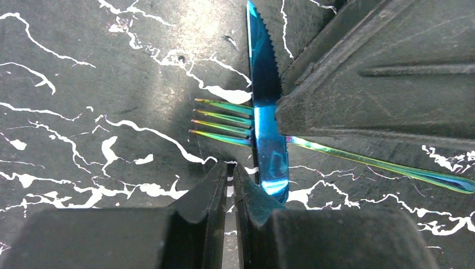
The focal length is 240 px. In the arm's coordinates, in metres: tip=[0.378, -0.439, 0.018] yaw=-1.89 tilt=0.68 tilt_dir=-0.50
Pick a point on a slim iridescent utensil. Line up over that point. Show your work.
Slim iridescent utensil: pixel (457, 183)
Going straight down, the gripper lands at: (228, 164)
Error right in the picture ≈ 0.170 m
Error up in the picture ≈ -0.022 m
Picture right, in the arm's axes = (cos(yaw), sin(yaw)) = (cos(-1.89), sin(-1.89)) = (-0.314, -0.949)
Picture up, in the arm's axes = (-sin(yaw), cos(yaw)) = (0.949, -0.314)
Move = error right × picture right + error up × picture up = 0.170 × (-0.314, -0.949) + (-0.022) × (0.949, -0.314) = (-0.074, -0.154) m
New position = tip + move = (0.378, -0.439) + (-0.074, -0.154) = (0.304, -0.593) m
Length of the move = √((-0.074)² + (-0.154)²) = 0.171 m
Lined up before the move (within 0.02 m)? 0.171 ≥ 0.02, so no
